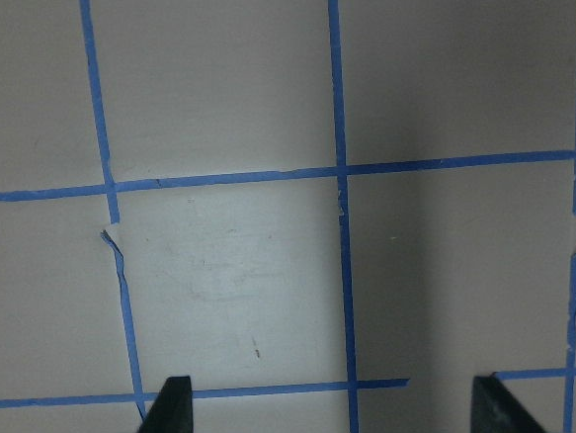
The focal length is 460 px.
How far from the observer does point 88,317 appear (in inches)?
20.03

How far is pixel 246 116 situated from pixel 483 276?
30.3cm

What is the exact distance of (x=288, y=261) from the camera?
49.1 cm

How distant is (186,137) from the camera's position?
472 millimetres

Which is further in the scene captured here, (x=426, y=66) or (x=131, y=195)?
(x=131, y=195)

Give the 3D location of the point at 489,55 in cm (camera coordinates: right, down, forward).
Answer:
(19.9, -15.9, 44.9)

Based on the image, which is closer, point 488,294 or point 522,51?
point 522,51

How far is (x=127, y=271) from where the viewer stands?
19.62 inches

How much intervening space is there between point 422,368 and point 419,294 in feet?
0.29

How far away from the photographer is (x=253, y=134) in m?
0.47

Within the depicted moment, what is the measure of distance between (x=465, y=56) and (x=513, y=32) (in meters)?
0.05

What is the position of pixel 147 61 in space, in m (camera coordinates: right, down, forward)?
(-0.140, -0.154, 0.460)

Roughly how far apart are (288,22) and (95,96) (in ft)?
0.69

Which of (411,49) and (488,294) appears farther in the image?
(488,294)

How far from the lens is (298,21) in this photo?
0.45 m

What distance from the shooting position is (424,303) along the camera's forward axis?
0.49 metres

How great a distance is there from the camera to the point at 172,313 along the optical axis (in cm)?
50.6

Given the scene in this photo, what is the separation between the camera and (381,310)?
49.8 centimetres

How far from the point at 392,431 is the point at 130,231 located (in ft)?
1.22

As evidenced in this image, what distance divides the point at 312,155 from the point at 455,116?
15.0 centimetres

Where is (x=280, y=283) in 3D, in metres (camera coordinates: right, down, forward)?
(-0.009, 0.073, 0.496)
